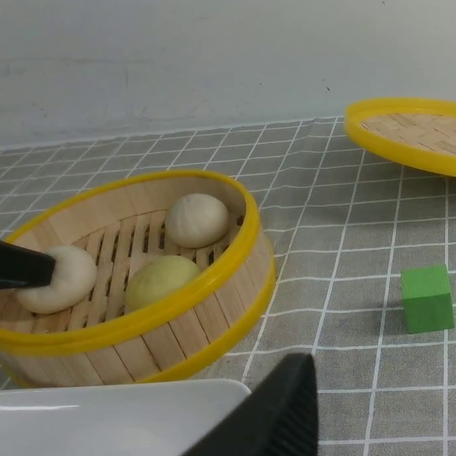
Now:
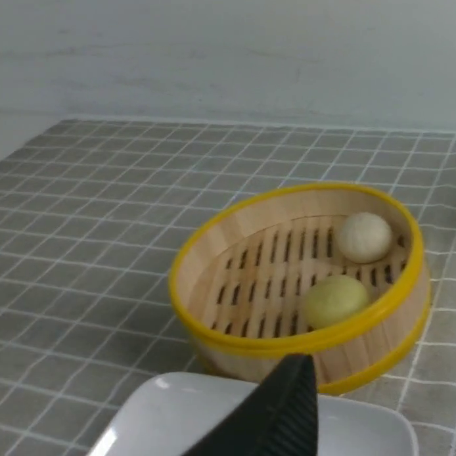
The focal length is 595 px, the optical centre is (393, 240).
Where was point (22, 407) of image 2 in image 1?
out of view
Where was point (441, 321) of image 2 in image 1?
[287, 291]
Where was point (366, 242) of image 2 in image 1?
[198, 222]
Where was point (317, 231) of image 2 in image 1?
[148, 227]
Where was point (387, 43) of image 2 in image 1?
[212, 36]
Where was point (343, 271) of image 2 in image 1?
[177, 258]
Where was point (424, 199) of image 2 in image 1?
[268, 184]
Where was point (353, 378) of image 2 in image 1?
[191, 359]
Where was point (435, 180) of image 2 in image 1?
[280, 165]
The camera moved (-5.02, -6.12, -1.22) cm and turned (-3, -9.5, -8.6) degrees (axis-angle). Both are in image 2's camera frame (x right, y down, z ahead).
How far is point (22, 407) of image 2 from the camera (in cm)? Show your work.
In image 1: out of view, so can't triangulate
Estimated depth: about 50.1 cm
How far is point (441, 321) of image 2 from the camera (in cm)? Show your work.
In image 1: (287, 291)
Lens distortion: small
With the camera's turn undone = (287, 291) rotated by (3, 9.5, 8.6) degrees = (383, 250)
Shift in y = 250 - 321 = -71 px
Pixels from centre = 250 - 240 = 10 px
Depth = (focal length * move down - pixels from centre * move ahead) / shift = (595 * (-6.12) - 10 * (-1.22)) / (-71) = (-3641.4 - (-12.2)) / (-71) = -3629.2 / (-71) = 51.1 cm
